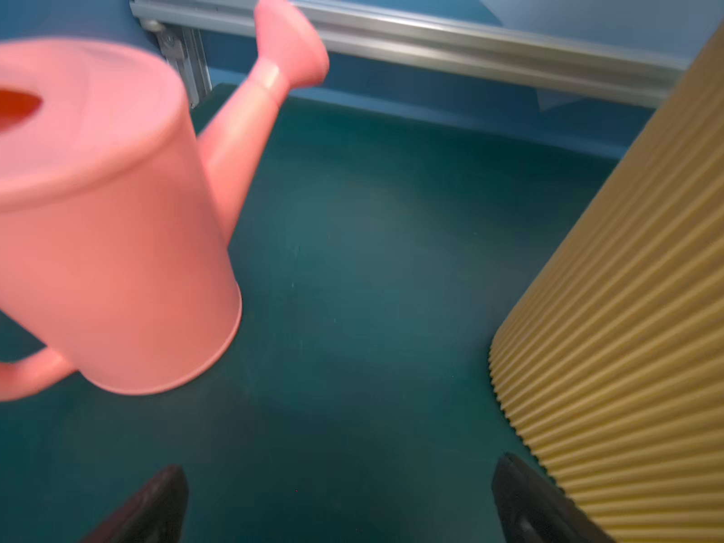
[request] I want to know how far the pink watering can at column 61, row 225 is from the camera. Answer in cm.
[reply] 7.7 cm.
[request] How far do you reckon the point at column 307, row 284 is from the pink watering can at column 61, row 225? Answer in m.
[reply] 0.137 m.
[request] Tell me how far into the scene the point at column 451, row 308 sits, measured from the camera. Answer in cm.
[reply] 21.2 cm.
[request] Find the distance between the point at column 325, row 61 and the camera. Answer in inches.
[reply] 6.1 in.
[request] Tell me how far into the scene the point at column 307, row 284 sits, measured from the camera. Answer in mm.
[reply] 206 mm.
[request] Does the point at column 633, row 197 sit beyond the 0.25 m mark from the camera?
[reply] No.
